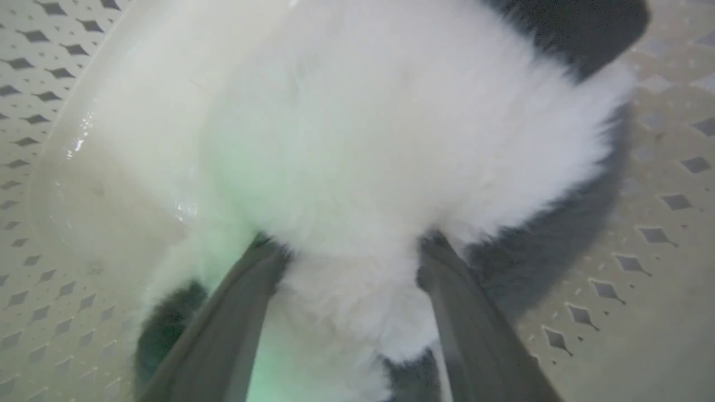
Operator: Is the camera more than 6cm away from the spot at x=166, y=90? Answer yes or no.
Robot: yes
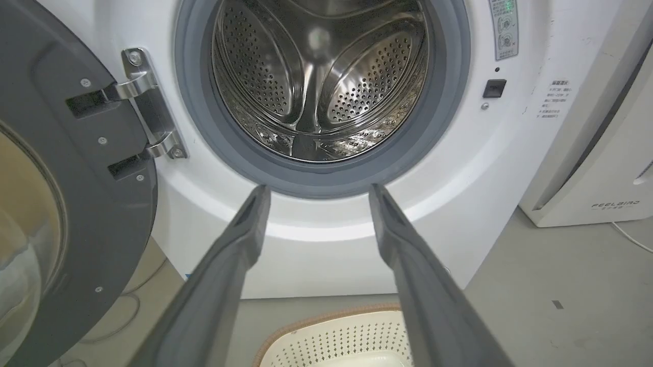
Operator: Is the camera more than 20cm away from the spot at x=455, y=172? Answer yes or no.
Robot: yes
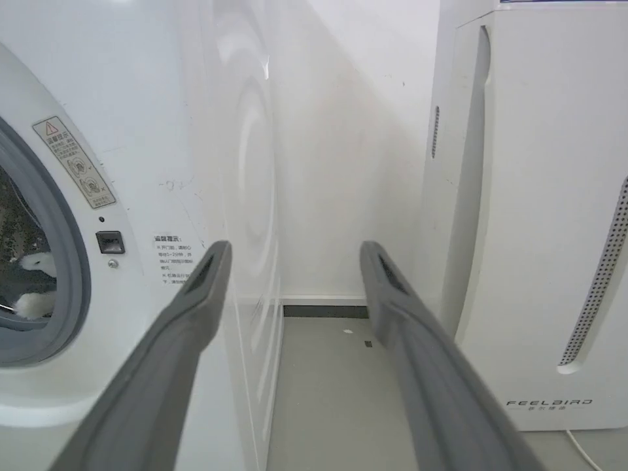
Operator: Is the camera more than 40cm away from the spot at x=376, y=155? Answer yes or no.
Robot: yes
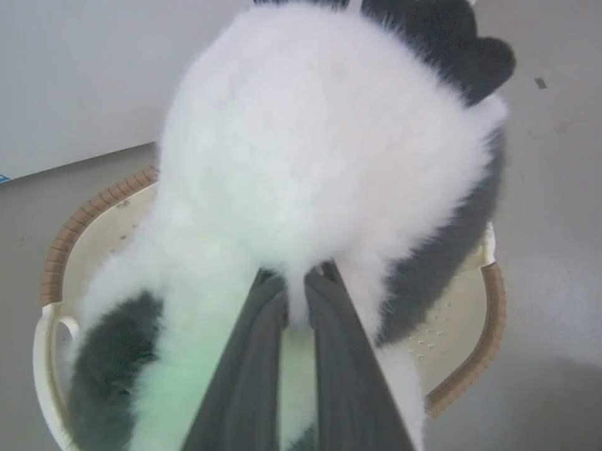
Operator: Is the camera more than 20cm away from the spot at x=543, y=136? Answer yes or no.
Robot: yes
